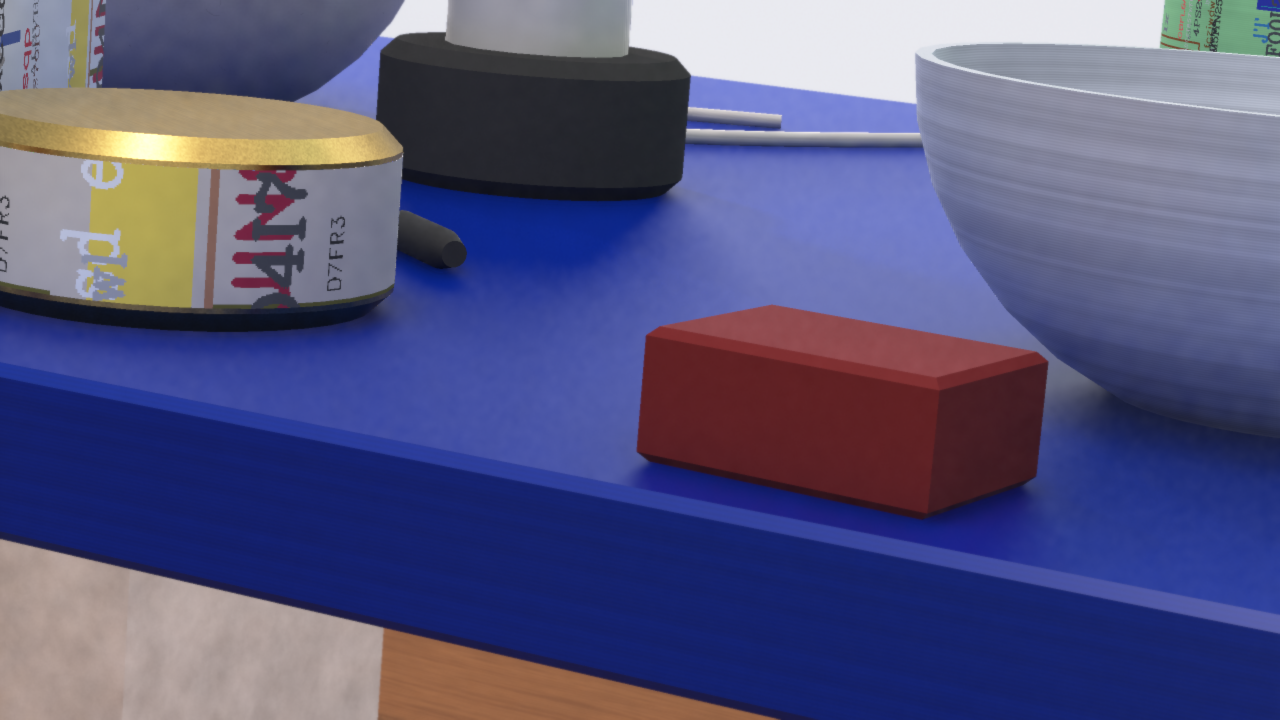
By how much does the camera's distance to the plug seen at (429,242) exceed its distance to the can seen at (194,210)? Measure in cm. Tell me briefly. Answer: 9.7 cm behind.
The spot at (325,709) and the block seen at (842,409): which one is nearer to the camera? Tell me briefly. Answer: The block seen at (842,409) is closer to the camera.
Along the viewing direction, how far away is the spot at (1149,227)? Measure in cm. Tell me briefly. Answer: Maybe 48.9 cm.
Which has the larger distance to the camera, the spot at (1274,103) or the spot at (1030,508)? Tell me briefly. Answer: It's the spot at (1274,103).
